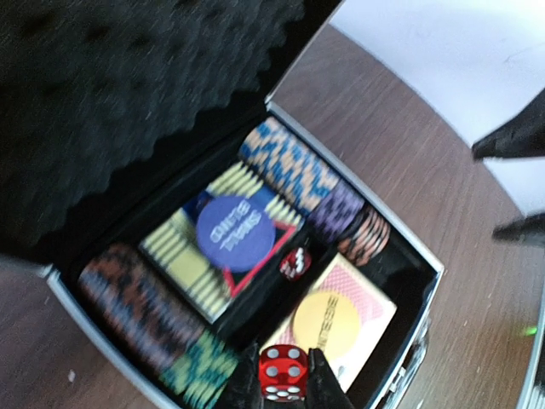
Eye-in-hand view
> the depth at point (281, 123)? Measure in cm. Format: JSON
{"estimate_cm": 22.0}
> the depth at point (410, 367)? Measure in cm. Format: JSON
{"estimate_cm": 19.9}
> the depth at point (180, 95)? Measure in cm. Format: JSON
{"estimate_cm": 13.5}
